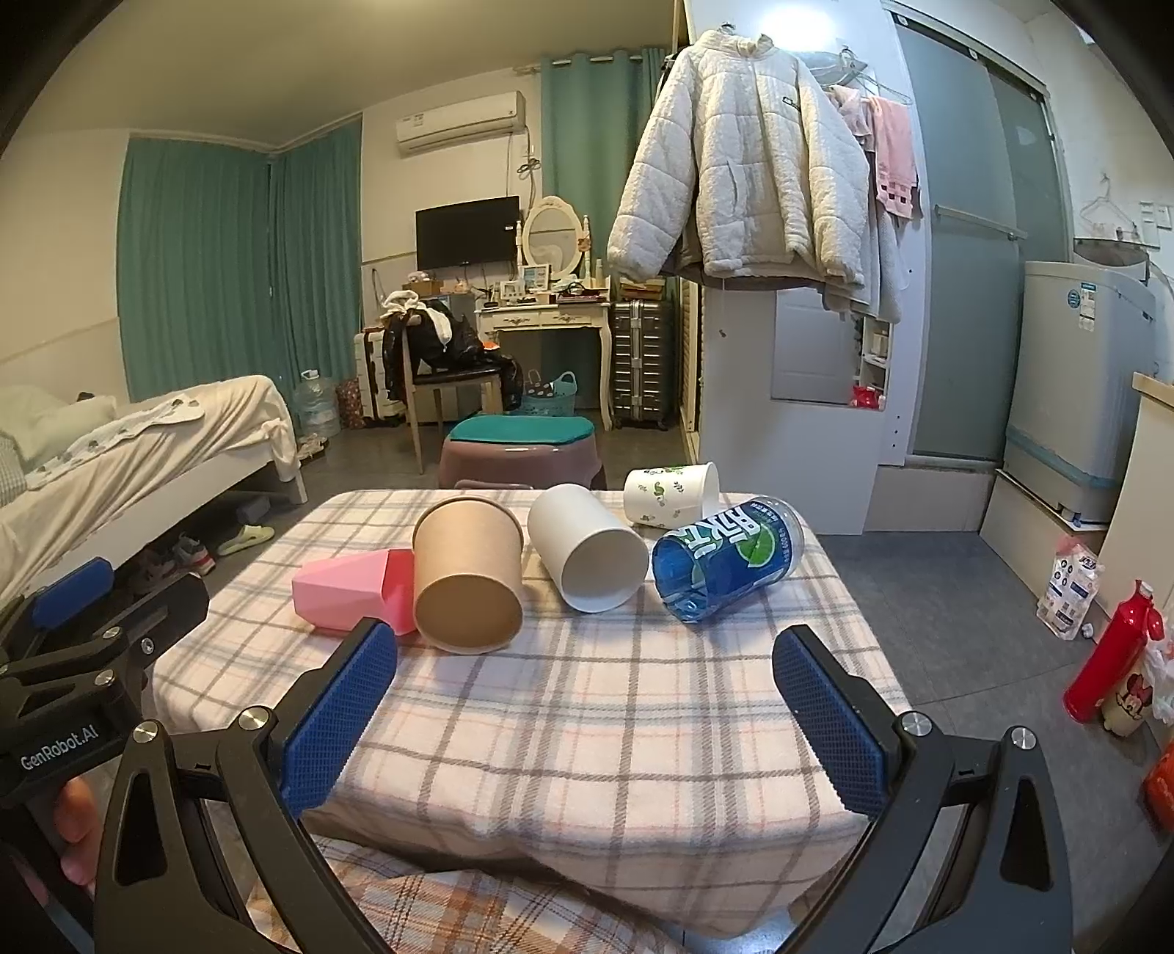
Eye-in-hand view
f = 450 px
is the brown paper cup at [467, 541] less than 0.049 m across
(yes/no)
No

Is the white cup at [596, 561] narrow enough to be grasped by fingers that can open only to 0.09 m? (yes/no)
Yes

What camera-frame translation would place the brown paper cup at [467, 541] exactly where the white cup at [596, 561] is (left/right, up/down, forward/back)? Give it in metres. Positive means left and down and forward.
[-0.086, 0.017, 0.031]

